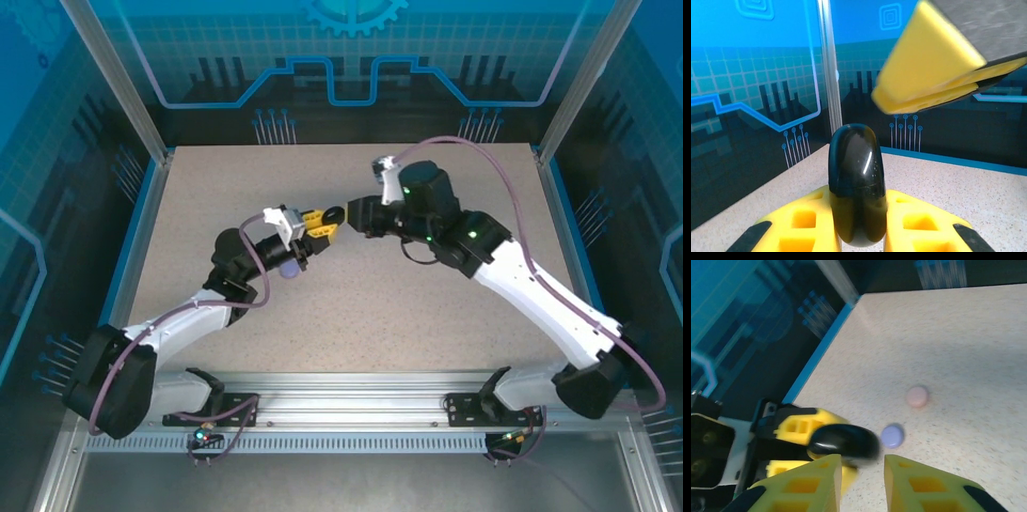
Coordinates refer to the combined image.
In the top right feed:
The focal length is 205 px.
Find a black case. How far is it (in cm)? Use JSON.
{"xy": [855, 173], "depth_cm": 6.5}
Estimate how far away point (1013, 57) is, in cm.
7.4
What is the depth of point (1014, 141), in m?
0.61
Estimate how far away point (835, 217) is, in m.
0.07
